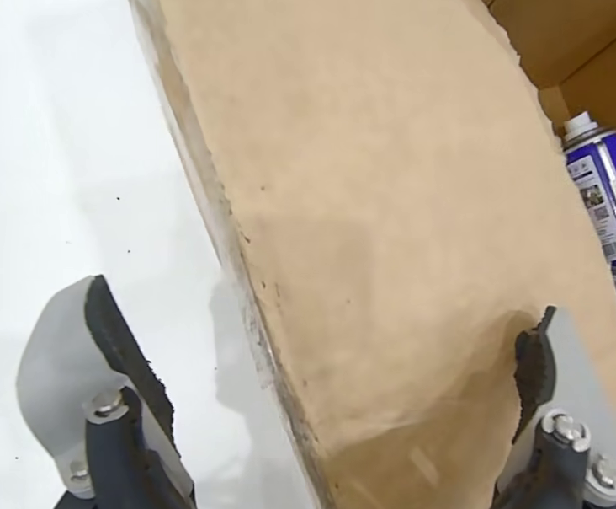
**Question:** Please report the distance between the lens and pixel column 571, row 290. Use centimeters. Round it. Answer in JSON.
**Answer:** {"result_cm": 12}

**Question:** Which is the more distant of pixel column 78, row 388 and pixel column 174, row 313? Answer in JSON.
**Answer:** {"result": "pixel column 174, row 313"}

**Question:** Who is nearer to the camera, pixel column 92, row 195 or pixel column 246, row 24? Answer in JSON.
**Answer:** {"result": "pixel column 246, row 24"}

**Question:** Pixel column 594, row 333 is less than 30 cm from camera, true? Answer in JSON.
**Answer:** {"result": true}

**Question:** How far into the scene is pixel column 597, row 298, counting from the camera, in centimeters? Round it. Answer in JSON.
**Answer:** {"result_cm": 12}

